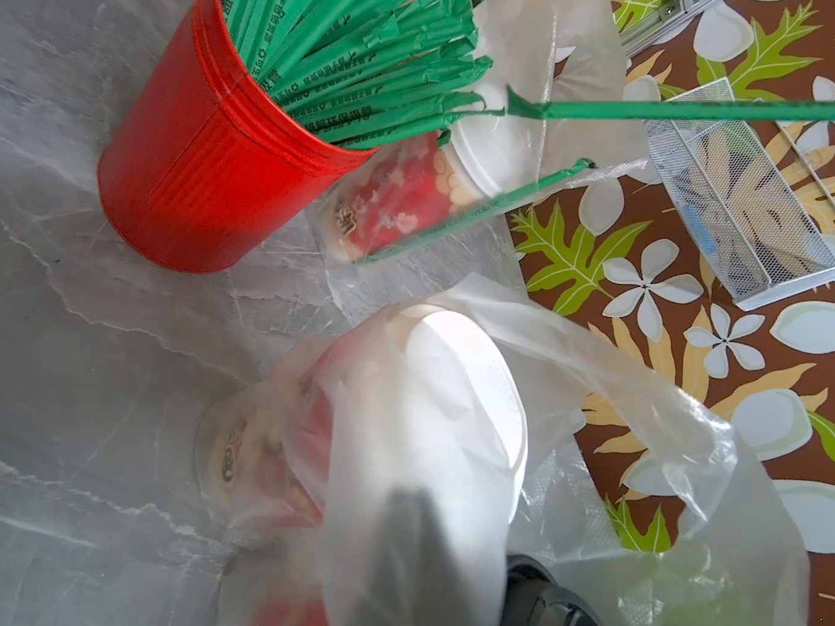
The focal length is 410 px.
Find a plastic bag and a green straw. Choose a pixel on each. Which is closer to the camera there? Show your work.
Plastic bag: at (376, 598), depth: about 6.4 cm
Green straw: at (514, 199), depth: about 29.6 cm
Comparison: 6.4 < 29.6
Closer: plastic bag
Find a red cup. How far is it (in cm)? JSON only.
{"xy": [214, 168], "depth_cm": 20.3}
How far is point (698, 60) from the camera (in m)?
0.66
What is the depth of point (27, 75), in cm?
24.4
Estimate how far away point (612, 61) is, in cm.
29.2
